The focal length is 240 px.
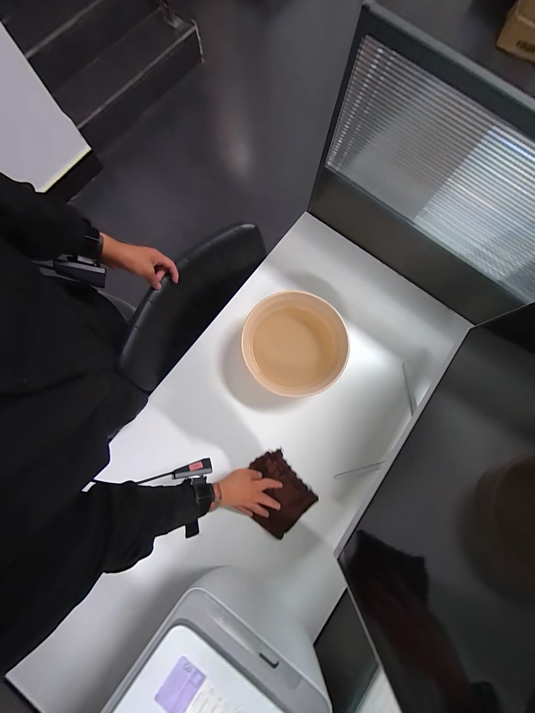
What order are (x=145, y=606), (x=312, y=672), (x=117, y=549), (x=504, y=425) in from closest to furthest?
(x=117, y=549) < (x=312, y=672) < (x=145, y=606) < (x=504, y=425)

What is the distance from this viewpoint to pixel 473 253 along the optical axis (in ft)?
1.62

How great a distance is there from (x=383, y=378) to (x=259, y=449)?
1.145 feet

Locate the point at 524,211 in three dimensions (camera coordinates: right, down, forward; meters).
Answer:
(0.434, -0.245, 0.401)

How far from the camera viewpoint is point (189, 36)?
64.10 inches

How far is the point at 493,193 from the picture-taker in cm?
41.1

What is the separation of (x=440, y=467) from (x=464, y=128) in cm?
64.0

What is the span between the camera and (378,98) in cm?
39.4

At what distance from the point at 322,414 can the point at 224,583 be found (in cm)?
40.8

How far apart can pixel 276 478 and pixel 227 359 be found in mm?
300

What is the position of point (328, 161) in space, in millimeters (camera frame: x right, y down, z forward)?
(137, -435, 532)

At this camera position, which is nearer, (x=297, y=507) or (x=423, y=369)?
(x=297, y=507)

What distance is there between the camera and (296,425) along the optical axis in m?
0.57

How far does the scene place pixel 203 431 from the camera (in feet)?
1.85

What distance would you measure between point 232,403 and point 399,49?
661 mm

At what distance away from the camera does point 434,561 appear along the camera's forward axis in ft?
1.59

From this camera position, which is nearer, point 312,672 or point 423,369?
point 312,672

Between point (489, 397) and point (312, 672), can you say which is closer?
point (312, 672)

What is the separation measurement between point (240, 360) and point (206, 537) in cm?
41.1

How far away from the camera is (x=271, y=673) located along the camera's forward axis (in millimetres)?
363

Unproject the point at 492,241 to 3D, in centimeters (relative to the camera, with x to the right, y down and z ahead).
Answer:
(43.9, -22.3, 46.3)

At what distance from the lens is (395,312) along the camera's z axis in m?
0.63

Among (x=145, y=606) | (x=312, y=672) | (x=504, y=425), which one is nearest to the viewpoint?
(x=312, y=672)
